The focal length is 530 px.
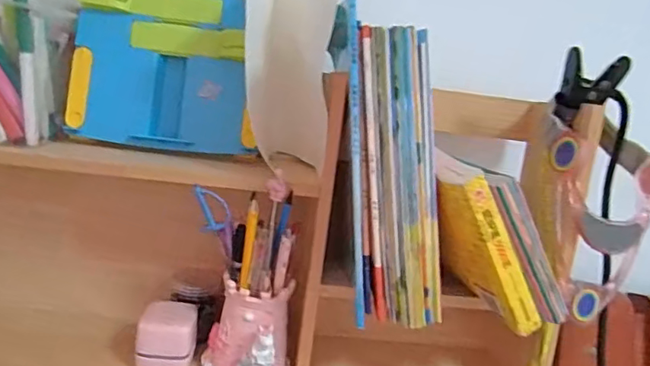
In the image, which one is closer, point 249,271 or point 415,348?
point 249,271

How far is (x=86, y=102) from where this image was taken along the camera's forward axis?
568 mm

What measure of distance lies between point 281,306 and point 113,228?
26.4cm

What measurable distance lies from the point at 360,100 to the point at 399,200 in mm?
91

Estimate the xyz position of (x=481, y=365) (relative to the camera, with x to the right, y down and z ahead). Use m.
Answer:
(0.177, 0.207, 0.605)

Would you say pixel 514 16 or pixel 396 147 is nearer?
pixel 396 147

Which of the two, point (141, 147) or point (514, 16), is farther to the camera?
point (514, 16)

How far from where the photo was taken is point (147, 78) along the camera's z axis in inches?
22.81

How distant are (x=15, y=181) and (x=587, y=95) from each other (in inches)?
25.98

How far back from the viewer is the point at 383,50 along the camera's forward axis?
0.429 m

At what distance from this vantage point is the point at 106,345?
593 mm

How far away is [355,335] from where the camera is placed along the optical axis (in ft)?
2.095

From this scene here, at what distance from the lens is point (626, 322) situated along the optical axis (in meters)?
0.650

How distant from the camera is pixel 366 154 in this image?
0.448 m

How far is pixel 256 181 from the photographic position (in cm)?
53.9

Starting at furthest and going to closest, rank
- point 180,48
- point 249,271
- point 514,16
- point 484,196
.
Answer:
point 514,16 > point 180,48 > point 249,271 > point 484,196

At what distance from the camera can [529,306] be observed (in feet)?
1.574

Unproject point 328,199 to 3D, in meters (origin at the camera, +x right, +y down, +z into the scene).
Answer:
(0.003, 0.017, 0.526)

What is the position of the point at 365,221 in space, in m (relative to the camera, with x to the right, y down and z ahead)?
(0.035, 0.034, 0.464)

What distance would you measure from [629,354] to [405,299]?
370mm

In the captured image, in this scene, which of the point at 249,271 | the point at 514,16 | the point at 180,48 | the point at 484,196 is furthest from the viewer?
the point at 514,16

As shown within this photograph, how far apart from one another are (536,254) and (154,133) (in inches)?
16.36

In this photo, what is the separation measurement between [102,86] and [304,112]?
0.232 m
